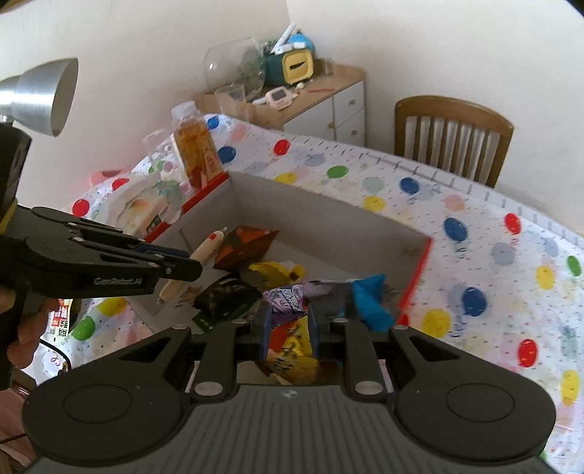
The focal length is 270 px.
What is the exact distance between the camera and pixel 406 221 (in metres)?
0.390

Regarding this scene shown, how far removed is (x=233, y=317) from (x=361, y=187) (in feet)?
1.002

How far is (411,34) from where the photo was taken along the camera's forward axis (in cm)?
71.0

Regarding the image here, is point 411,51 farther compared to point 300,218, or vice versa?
point 411,51

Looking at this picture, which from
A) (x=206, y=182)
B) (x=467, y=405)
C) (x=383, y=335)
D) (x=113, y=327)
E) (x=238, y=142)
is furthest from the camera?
(x=238, y=142)

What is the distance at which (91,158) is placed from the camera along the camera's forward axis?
1.880 feet

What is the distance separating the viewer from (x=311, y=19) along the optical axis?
0.871m

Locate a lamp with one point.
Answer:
[39,95]

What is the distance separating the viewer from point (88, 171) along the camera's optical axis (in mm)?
579

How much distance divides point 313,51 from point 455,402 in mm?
1284

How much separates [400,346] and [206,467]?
0.062m

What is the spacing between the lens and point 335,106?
33.28 inches

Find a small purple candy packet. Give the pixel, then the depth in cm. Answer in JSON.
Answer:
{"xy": [285, 297], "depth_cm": 14.6}

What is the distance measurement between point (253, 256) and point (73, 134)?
624 mm

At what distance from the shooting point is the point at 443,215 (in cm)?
38.7

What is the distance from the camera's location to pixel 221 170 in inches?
19.29

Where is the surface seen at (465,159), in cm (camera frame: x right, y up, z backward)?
(64.5, 31.0, -81.4)

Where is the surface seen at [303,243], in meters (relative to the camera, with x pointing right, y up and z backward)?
(0.019, 0.000, -0.358)

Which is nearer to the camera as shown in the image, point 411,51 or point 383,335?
point 383,335
